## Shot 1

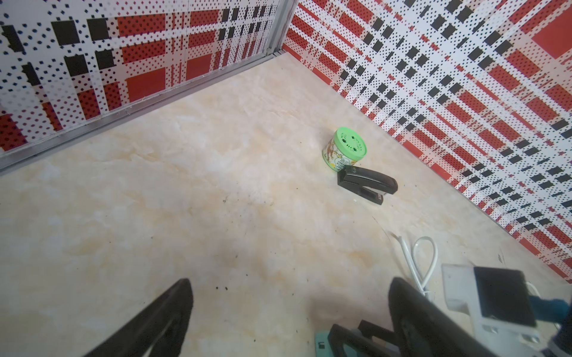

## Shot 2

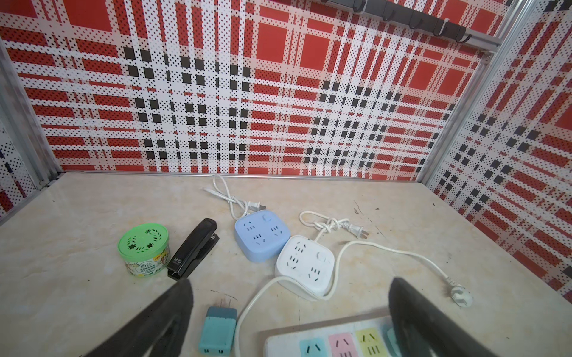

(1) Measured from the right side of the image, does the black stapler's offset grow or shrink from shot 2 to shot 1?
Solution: shrink
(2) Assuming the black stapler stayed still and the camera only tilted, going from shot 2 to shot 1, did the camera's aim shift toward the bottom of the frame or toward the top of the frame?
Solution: toward the bottom of the frame
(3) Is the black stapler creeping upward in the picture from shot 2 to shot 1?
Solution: yes
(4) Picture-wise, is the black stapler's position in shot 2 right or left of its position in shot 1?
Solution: left
